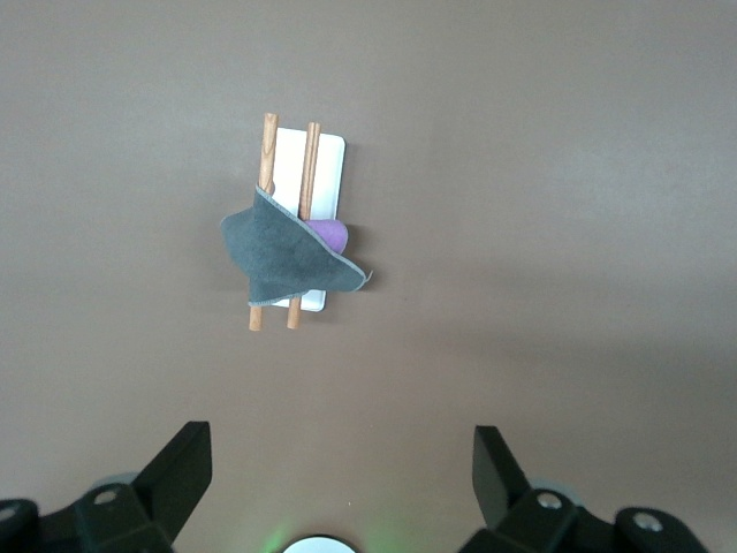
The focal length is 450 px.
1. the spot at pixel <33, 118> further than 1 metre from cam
no
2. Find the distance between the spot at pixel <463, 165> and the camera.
Roughly 59.8 centimetres.
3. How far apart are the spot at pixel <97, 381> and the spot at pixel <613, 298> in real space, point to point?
I get 76.7 centimetres.
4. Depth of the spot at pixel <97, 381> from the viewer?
About 67.2 centimetres.
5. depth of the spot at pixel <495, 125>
Looks like 58.7 centimetres.
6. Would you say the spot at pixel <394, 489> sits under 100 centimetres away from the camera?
yes
